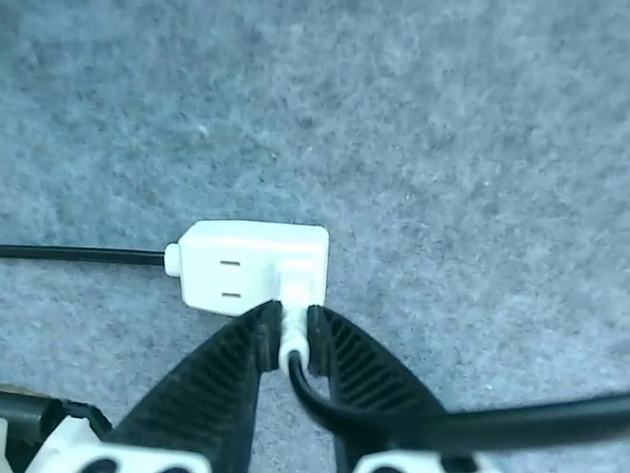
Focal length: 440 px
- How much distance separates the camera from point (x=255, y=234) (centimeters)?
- Along the camera's viewing axis, point (x=255, y=234) is 15.2 centimeters out.
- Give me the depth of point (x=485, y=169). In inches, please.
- In camera coordinates, point (x=485, y=169) has a depth of 5.7 inches.
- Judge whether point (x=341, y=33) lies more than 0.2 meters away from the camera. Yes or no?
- No.
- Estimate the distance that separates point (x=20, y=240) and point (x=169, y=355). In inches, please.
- Between point (x=20, y=240) and point (x=169, y=355), the distance is 2.8 inches.
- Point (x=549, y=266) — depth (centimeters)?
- Point (x=549, y=266) sits 15.4 centimeters from the camera.
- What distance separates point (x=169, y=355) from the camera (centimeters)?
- The camera is separated from point (x=169, y=355) by 18.1 centimeters.
